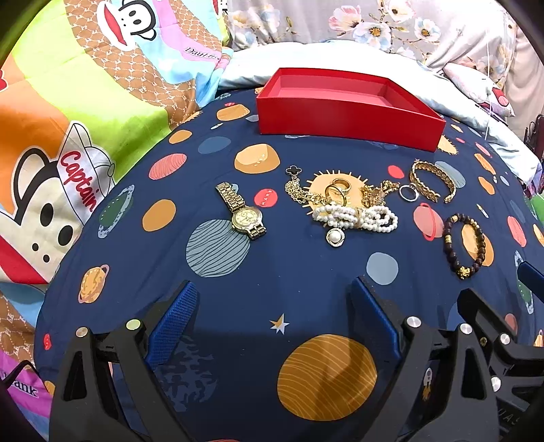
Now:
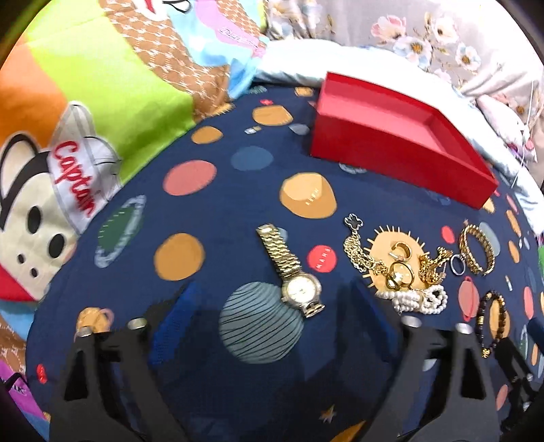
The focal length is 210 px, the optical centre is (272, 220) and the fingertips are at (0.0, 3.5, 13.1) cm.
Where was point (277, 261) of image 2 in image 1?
[229, 203]
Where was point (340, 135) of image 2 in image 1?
[280, 111]
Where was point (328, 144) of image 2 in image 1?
[271, 121]
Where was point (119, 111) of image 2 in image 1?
[109, 126]
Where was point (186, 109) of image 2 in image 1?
[162, 120]
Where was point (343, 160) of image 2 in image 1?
[288, 131]
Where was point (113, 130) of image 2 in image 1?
[106, 139]
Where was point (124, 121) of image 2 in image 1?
[113, 132]
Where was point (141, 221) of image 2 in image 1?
[131, 201]
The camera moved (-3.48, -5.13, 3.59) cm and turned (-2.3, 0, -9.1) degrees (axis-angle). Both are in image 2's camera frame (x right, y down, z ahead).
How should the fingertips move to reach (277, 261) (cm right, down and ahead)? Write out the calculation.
Same point in image 1: (229, 203)
Lens distortion: small
With the camera's turn undone = (229, 203) rotated by (2.3, 0, 9.1) degrees = (233, 188)
Parallax in y = 188 - 261 = -73 px
Pixels from centre = 188 - 220 = -32 px
Depth = (focal length × move down - pixels from centre × move ahead) / parallax = (210 × (-5.13) - (-32) × 3.59) / (-73) = (-1077.3 - (-114.88)) / (-73) = -962.42 / (-73) = 13.2 cm
Right of the camera = (x - centre x) × depth / focal length = (277 - 272) × 13.2 / 210 = 0.3 cm
Down from the camera = (y - centre y) × depth / focal length = (261 - 220) × 13.2 / 210 = 2.6 cm
From the fingertips = (right, down, depth) - fingertips = (0.3, 2.6, 13.2) - (0.0, 3.5, 13.1) = (0.3, -0.9, 0.1) cm
Between the fingers? yes
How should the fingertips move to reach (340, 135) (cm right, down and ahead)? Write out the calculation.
Same point in image 1: (280, 111)
Lens distortion: too large to triangulate
Depth ≈ 17.2 cm
Right of the camera ≈ 6.2 cm
Down from the camera ≈ -7.7 cm
From the fingertips = (right, down, depth) - fingertips = (6.2, -7.7, 17.2) - (0.0, 3.5, 13.1) = (6.2, -11.2, 4.1) cm
Between the fingers? no
